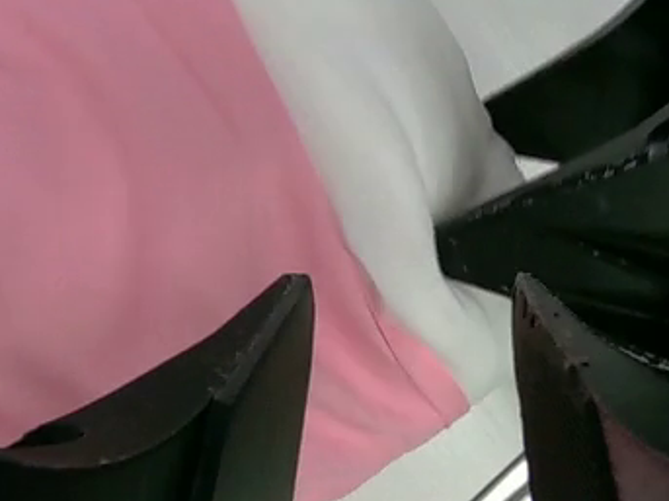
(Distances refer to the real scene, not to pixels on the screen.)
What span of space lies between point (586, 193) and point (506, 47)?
0.885 ft

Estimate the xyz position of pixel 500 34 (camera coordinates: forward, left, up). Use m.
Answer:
(0.433, -0.097, 0.127)

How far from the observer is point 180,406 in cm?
8.8

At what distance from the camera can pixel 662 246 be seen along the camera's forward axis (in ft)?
0.623

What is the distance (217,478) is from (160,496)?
1.8 cm

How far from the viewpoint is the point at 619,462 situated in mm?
75

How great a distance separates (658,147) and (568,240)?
35mm

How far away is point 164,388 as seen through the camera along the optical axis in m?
0.095

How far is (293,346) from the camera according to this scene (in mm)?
139

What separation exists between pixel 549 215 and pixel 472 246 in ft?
0.076

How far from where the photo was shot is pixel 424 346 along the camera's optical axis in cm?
22.4

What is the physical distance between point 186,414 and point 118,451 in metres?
0.016

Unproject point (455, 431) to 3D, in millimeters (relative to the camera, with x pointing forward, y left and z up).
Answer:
(431, -68, -101)

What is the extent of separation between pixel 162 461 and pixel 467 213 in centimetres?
14.7

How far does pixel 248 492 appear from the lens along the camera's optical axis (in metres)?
0.107

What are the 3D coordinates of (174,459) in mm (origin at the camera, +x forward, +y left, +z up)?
(76, 15, -20)

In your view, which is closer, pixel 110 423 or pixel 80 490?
pixel 80 490

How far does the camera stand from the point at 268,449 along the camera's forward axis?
120 millimetres

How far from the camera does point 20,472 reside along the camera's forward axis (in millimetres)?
48
